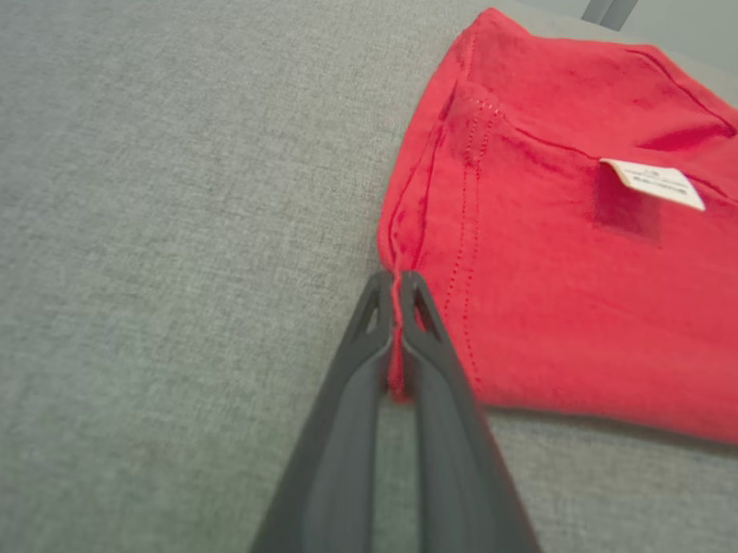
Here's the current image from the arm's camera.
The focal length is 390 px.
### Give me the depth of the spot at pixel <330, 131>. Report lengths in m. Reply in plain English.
Maybe 0.145 m.

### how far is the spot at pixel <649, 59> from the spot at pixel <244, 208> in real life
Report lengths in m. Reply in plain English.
Estimated: 0.214 m.

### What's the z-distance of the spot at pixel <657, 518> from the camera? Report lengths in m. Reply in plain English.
I'd estimate 0.093 m.

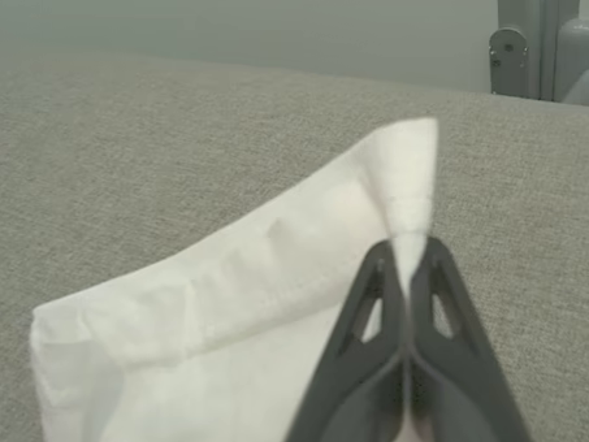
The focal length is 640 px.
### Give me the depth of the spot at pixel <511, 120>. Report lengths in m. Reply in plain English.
Maybe 0.269 m.

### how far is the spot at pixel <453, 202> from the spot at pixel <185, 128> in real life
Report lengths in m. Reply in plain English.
Estimated: 0.138 m.

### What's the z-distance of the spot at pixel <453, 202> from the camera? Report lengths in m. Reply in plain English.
I'd estimate 0.235 m.

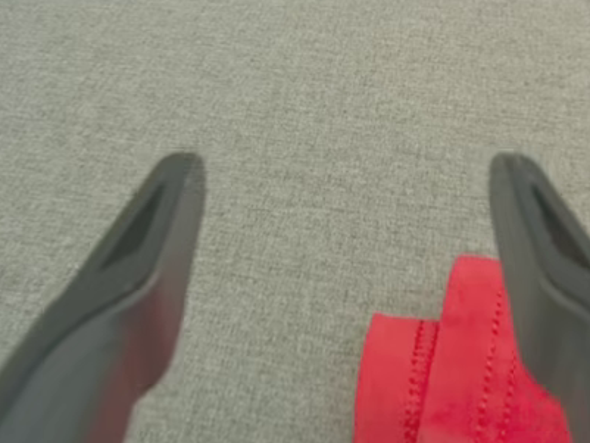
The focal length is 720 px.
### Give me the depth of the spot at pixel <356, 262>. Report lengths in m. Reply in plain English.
Maybe 0.200 m.

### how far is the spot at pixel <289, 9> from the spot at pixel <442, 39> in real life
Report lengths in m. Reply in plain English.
Estimated: 0.065 m.

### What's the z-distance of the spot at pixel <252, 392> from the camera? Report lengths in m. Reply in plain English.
I'd estimate 0.178 m.

